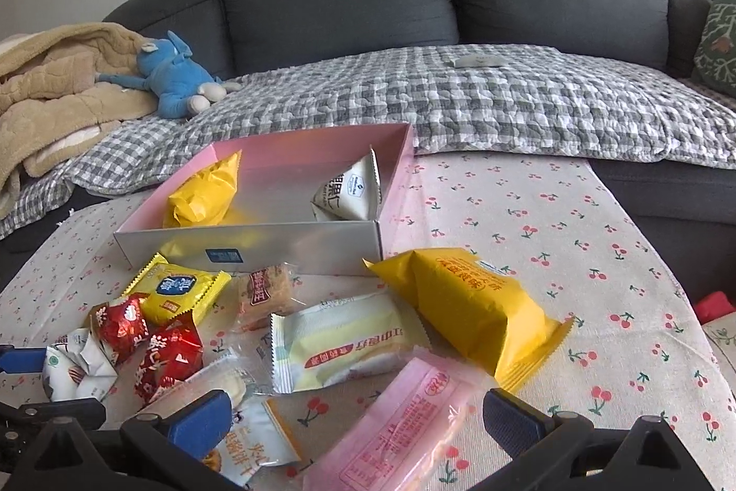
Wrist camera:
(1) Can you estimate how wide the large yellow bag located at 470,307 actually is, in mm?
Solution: 43 mm
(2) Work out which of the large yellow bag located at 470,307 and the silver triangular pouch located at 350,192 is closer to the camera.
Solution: the large yellow bag
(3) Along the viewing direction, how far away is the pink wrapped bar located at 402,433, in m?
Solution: 0.153 m
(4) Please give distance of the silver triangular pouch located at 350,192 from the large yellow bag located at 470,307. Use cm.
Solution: 12.9 cm
